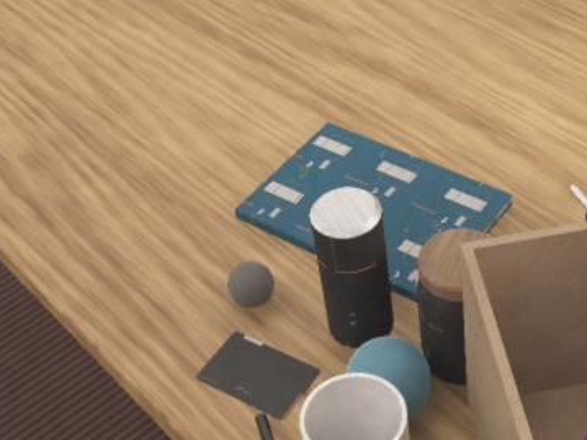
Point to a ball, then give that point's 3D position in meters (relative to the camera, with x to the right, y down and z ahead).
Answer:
[250,283], at (-0.034, 0.052, 0.910)

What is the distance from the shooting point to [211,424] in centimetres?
85.8

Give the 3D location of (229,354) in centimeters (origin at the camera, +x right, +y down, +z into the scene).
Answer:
(-5.1, 10.8, 90.4)

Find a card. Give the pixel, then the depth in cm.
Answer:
[259, 375], 88.4 cm

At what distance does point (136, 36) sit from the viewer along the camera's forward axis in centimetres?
125.1

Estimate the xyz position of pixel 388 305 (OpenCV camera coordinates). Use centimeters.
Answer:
(7.4, 6.7, 87.0)

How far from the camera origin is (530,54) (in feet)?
3.722

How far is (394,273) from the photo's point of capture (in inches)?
36.50

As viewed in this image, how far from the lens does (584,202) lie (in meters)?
0.968

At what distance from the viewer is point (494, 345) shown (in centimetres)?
66.0

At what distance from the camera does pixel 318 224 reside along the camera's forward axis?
2.649 ft

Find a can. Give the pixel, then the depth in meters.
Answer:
[352,265], 0.818 meters

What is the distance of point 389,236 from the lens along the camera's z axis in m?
0.959

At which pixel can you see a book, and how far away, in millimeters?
(389, 175), 1014 millimeters
